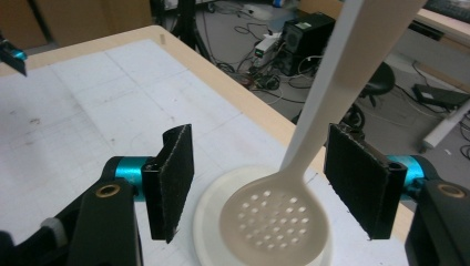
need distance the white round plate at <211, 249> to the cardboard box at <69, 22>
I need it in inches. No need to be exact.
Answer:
about 72 in
